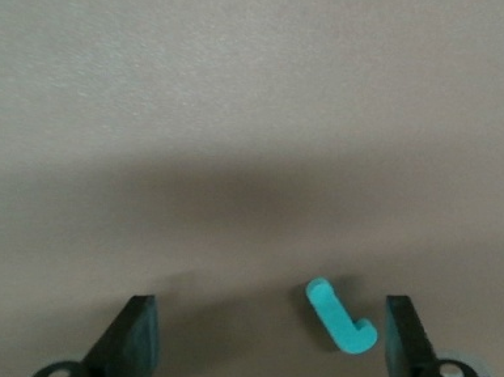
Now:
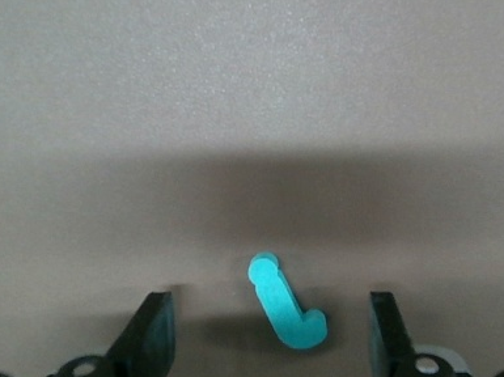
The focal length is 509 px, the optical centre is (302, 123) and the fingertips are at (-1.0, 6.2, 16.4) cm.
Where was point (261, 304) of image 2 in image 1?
[319, 318]
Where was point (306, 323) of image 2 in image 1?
[360, 332]
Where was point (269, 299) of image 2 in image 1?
[326, 313]
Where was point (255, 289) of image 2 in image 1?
[313, 306]
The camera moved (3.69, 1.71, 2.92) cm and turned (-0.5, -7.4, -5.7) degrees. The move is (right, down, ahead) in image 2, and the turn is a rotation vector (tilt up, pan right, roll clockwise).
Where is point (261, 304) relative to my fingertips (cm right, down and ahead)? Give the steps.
In image 1: (319, 318)
Lens distortion: small
Without the rotation = (319, 318) rotated by (0.5, 7.4, 5.7) degrees = (366, 319)
Shift in x = 366 - 261 = 105 px
Pixels from centre = 366 - 302 = 64 px
Depth = (focal length * move right - pixels from centre * move ahead) / shift = (509 * 3.69 - 64 * 2.92) / 105 = (1878.21 - 186.88) / 105 = 1691.33 / 105 = 16.1 cm
Right of the camera = (x - centre x) * depth / focal length = (261 - 302) * 16.1 / 509 = -1.3 cm
Down from the camera = (y - centre y) * depth / focal length = (304 - 123) * 16.1 / 509 = 5.7 cm
From the fingertips = (right, down, depth) - fingertips = (-1.3, 5.7, 16.1) - (-1.0, 6.2, 16.4) = (-0.3, -0.5, -0.3) cm
Between the fingers? yes
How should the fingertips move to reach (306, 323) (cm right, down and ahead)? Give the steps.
In image 1: (360, 332)
Lens distortion: small
Without the rotation = (360, 332) rotated by (0.5, 7.4, 5.7) degrees = (406, 339)
Shift in x = 406 - 306 = 100 px
Pixels from centre = 406 - 302 = 104 px
Depth = (focal length * move right - pixels from centre * move ahead) / shift = (509 * 3.69 - 104 * 2.92) / 100 = (1878.21 - 303.68) / 100 = 1574.53 / 100 = 15.7 cm
Right of the camera = (x - centre x) * depth / focal length = (306 - 302) * 15.7 / 509 = 0.1 cm
Down from the camera = (y - centre y) * depth / focal length = (323 - 123) * 15.7 / 509 = 6.2 cm
From the fingertips = (right, down, depth) - fingertips = (0.1, 6.2, 15.7) - (-1.0, 6.2, 16.4) = (1.1, 0.0, -0.7) cm
Between the fingers? yes
